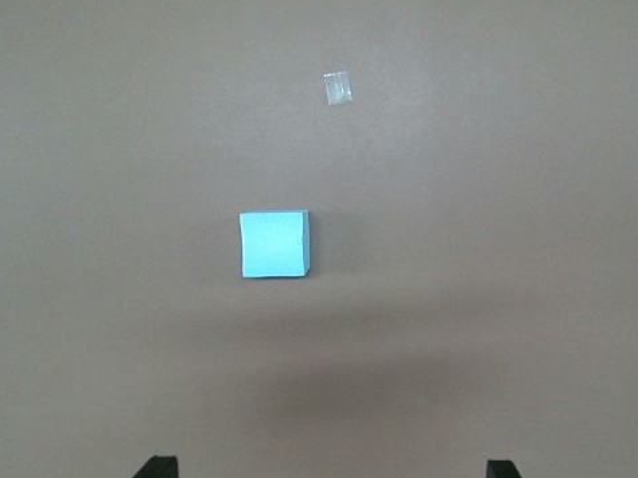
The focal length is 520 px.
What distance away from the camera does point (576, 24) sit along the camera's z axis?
518 mm

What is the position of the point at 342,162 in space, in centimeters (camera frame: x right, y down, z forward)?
(2.6, -7.9, 55.0)

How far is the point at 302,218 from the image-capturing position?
0.50 metres

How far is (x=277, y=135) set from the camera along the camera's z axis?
552 millimetres

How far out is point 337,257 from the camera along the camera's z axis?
56.1 centimetres

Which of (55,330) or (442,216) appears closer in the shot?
(442,216)

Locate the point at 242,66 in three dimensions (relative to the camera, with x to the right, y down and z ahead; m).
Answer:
(-0.075, -0.173, 0.547)

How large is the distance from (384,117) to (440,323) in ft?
0.75

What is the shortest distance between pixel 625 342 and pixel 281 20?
50.4cm

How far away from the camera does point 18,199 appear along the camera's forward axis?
22.72 inches

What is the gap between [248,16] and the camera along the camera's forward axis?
54.1cm

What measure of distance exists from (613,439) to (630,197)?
279mm

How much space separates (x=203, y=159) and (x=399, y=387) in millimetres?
323

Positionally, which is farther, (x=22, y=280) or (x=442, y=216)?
(x=22, y=280)

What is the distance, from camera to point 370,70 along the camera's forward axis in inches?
21.18

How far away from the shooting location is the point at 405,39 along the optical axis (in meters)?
0.53

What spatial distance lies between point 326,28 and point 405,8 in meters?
0.08

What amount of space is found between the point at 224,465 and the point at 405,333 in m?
0.26

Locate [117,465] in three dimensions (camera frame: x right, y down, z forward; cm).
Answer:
(-23.0, 26.0, 60.3)

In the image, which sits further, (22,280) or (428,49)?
(22,280)

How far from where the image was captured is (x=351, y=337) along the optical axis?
0.57m
